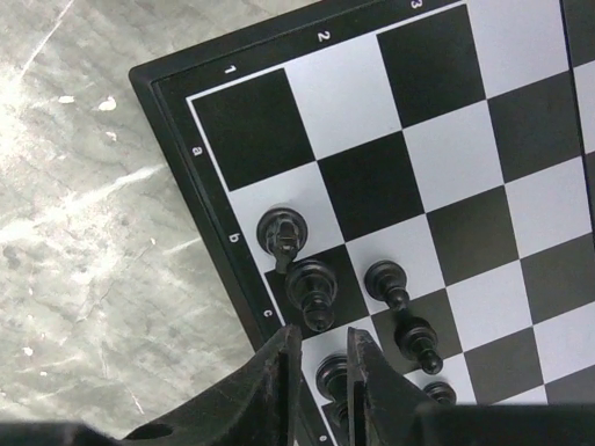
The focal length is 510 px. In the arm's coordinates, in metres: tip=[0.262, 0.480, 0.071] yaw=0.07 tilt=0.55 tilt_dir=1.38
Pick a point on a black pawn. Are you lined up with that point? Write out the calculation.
Black pawn: pixel (311, 280)
Going straight down, the gripper lands at: (312, 291)
Offset right in the image ≈ 0.000 m
Offset up in the image ≈ 0.003 m
Image right, in the arm's axes = (cos(yaw), sin(yaw)) = (cos(0.07), sin(0.07)) = (0.998, 0.070)
Image up, in the arm's axes = (-sin(yaw), cos(yaw)) = (-0.070, 0.998)
Move = offset right × image right + offset up × image up = 0.000 × (0.998, 0.070) + 0.003 × (-0.070, 0.998) = (0.000, 0.003) m
Goal = tip + move = (0.262, 0.480) + (0.000, 0.003) = (0.262, 0.483) m
Length of the move = √(0.000² + 0.003²) = 0.003 m
Lined up (within 0.02 m)? 0.003 < 0.02, so yes
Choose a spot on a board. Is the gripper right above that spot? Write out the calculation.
Board: pixel (499, 144)
Going straight down, the gripper lands at: (312, 291)
Offset right in the image ≈ 0.070 m
Offset up in the image ≈ 0.051 m
Image right, in the arm's axes = (cos(yaw), sin(yaw)) = (cos(0.07), sin(0.07)) = (0.998, 0.070)
Image up, in the arm's axes = (-sin(yaw), cos(yaw)) = (-0.070, 0.998)
Move = offset right × image right + offset up × image up = 0.070 × (0.998, 0.070) + 0.051 × (-0.070, 0.998) = (0.066, 0.056) m
Goal = tip + move = (0.262, 0.480) + (0.066, 0.056) = (0.328, 0.536) m
Length of the move = √(0.066² + 0.056²) = 0.087 m
Lined up (within 0.02 m)? 0.087 ≥ 0.02, so no
